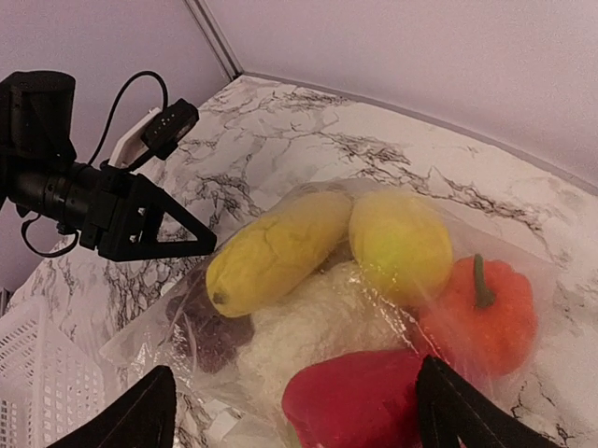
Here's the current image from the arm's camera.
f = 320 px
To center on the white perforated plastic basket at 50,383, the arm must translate left.
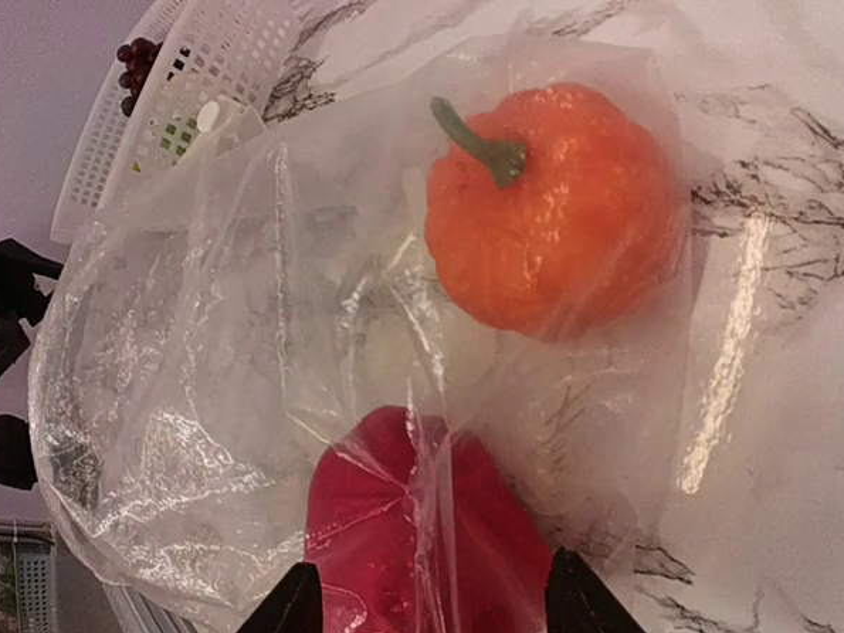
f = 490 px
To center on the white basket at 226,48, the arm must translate left.
